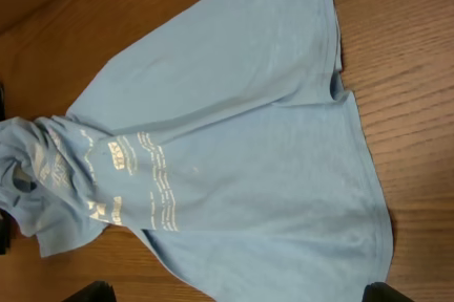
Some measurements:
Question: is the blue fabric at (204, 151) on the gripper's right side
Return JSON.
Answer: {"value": false}

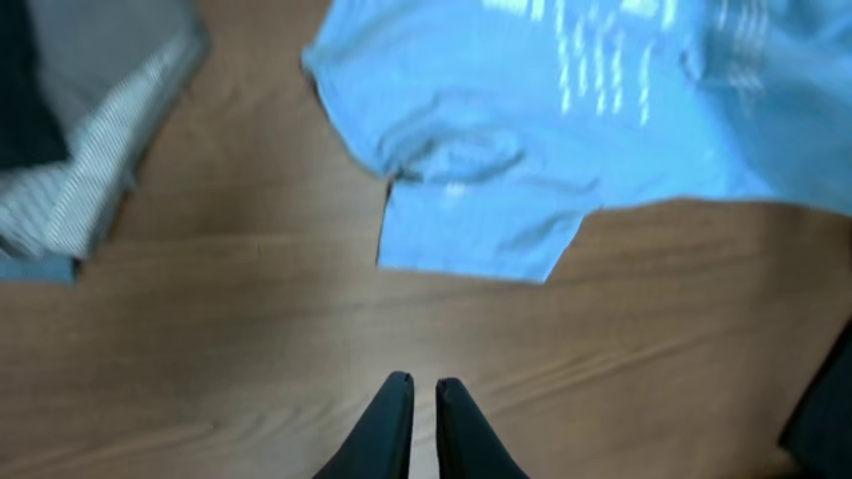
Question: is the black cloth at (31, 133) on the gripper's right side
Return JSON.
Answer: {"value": false}

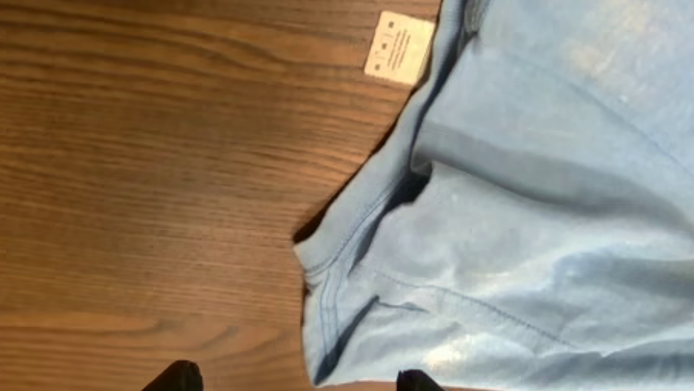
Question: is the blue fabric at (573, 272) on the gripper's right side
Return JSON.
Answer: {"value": true}

